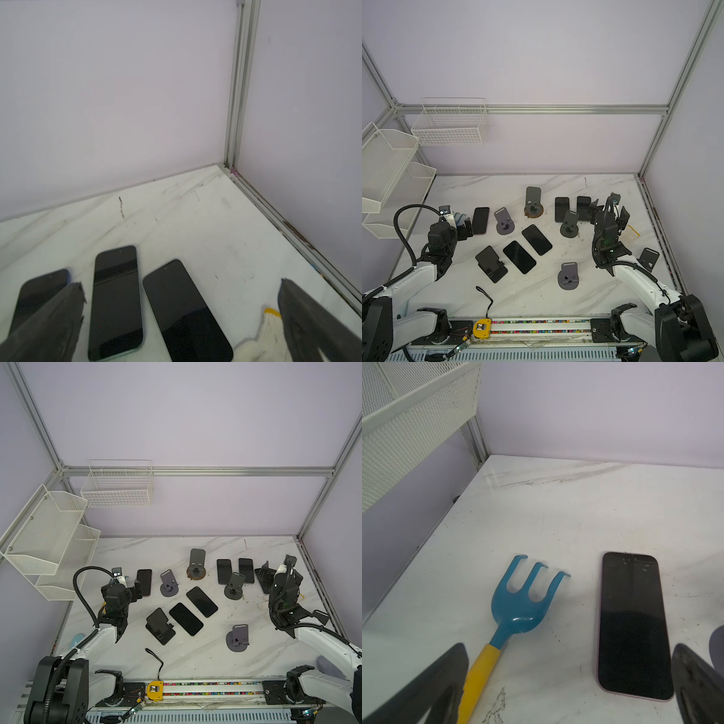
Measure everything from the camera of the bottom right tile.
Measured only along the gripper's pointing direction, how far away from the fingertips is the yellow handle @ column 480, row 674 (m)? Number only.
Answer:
0.050
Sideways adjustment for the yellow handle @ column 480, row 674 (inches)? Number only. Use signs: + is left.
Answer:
3.3
